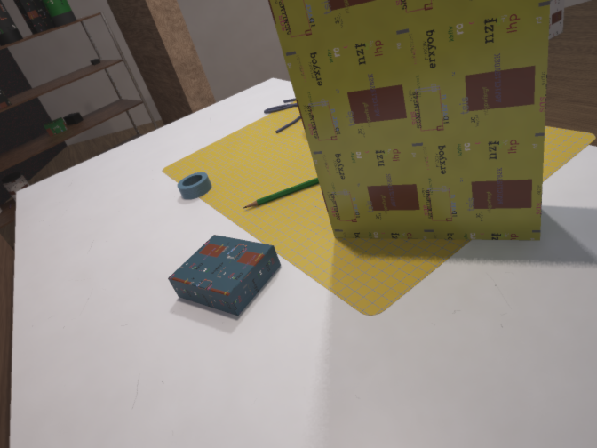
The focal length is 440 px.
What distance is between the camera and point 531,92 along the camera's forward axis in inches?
12.54

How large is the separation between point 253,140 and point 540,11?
0.552 metres

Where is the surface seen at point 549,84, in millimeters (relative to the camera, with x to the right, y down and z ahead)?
(1415, -789, 2454)

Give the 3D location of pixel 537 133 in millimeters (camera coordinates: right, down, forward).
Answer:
(183, -69, 334)

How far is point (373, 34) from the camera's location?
1.092ft

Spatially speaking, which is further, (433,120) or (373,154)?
(373,154)

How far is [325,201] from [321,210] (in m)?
0.082

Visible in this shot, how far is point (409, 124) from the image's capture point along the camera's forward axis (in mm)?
366

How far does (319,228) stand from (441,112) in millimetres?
198

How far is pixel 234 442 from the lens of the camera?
0.309 meters

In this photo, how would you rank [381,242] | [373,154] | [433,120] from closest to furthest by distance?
[433,120], [373,154], [381,242]

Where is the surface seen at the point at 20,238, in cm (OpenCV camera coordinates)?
(-45.0, 2.4, 70.6)

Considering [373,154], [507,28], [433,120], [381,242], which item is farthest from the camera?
[381,242]

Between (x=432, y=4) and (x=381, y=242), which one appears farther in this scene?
(x=381, y=242)

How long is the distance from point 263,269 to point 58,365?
221 millimetres

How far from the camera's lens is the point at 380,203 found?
16.74 inches

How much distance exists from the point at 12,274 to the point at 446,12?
913mm

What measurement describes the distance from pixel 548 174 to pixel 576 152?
2.11 inches

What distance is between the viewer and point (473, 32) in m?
0.308

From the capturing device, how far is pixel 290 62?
1.216 ft

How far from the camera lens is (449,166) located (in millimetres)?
376

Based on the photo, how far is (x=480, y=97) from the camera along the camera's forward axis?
1.093 feet
